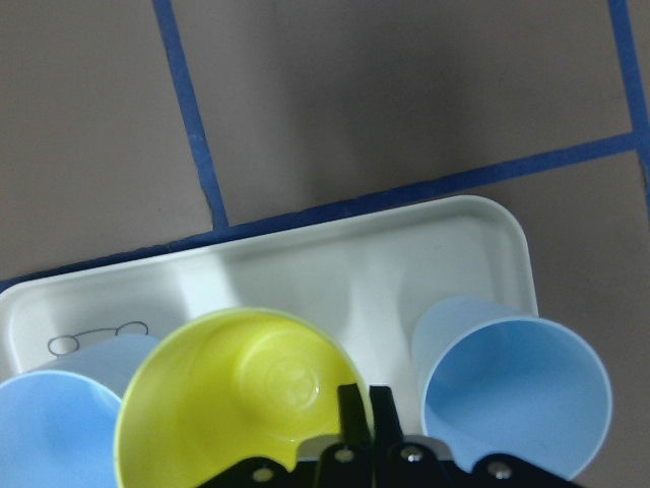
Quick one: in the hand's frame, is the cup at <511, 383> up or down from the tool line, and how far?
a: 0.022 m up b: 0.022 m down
b
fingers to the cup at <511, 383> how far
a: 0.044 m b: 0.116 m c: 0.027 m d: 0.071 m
b
